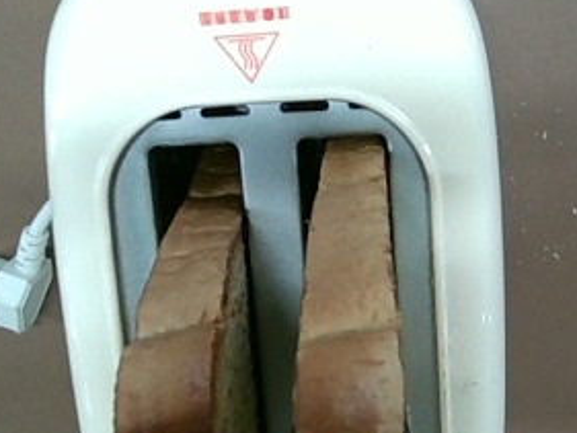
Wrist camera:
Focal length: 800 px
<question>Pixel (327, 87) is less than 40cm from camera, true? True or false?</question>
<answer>true</answer>
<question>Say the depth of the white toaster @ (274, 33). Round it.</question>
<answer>approx. 21cm</answer>
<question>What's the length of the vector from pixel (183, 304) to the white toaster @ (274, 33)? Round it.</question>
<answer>approx. 7cm</answer>
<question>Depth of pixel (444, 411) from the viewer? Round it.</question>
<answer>approx. 23cm</answer>
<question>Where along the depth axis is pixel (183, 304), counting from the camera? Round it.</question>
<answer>approx. 19cm</answer>
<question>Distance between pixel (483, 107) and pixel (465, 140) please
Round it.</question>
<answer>approx. 1cm</answer>
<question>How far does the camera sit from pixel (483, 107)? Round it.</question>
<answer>approx. 22cm</answer>
